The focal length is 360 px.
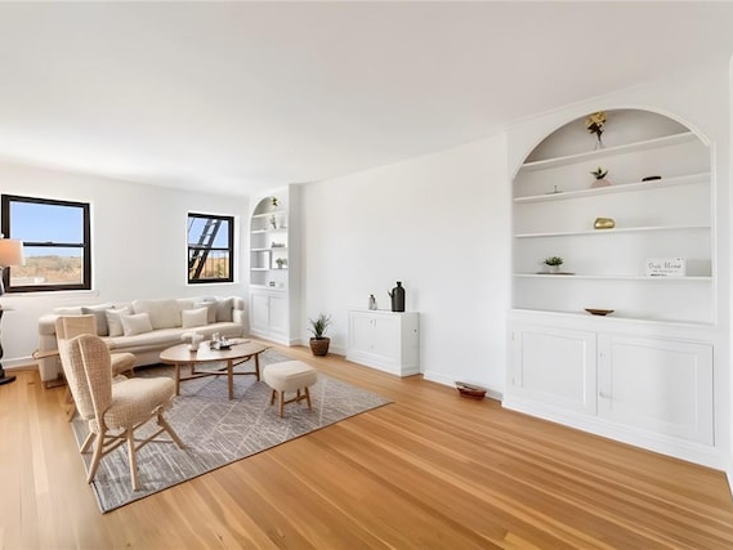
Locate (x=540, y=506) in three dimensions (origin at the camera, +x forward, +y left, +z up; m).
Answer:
(2.10, -0.98, -1.32)

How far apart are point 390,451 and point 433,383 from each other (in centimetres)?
176

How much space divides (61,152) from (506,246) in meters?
5.08

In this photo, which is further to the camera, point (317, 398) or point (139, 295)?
point (139, 295)

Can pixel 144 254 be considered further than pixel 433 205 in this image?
Yes

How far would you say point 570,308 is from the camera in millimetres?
3457

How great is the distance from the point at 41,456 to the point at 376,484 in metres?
2.39

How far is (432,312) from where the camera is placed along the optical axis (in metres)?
4.48

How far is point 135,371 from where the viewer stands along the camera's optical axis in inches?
179

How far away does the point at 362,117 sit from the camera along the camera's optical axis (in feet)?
10.8

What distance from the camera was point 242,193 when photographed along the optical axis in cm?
673

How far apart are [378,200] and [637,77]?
300 cm

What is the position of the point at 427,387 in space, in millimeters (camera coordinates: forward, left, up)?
(4160, -683, -1285)

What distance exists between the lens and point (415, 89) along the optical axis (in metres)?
2.77

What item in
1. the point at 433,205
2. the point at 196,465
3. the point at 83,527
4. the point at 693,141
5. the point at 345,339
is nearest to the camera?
the point at 83,527

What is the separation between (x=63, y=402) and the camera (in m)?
3.43

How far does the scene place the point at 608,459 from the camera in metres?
2.65

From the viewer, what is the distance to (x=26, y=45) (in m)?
2.04

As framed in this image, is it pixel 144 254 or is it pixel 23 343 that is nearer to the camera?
pixel 23 343

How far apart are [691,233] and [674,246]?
134mm

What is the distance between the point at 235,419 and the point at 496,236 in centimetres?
314

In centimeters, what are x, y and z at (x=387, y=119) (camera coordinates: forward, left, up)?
(334, -18, 144)

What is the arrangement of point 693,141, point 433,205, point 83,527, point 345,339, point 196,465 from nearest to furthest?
1. point 83,527
2. point 196,465
3. point 693,141
4. point 433,205
5. point 345,339
